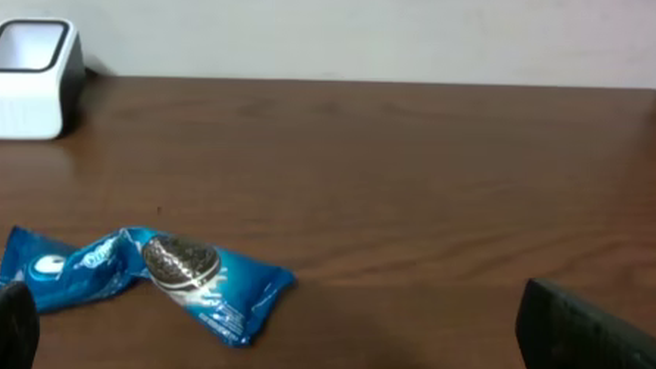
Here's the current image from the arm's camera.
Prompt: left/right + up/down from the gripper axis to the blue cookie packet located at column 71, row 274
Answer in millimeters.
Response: left by 116 mm, down by 107 mm

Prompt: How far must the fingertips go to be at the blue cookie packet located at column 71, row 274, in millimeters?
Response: roughly 216 mm

